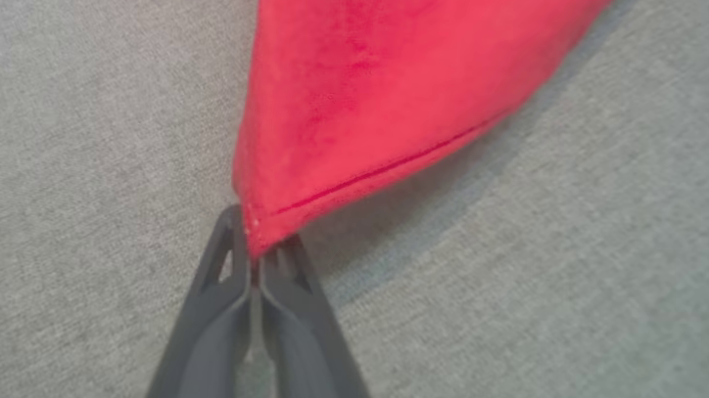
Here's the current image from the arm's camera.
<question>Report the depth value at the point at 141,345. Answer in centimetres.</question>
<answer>11</answer>
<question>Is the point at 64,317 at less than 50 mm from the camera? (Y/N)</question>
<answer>N</answer>
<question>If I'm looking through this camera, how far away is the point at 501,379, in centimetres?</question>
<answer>12</answer>
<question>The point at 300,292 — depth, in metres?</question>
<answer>0.08</answer>
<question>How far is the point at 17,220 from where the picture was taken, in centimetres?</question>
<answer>12</answer>
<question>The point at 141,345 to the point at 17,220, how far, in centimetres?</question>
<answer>5</answer>
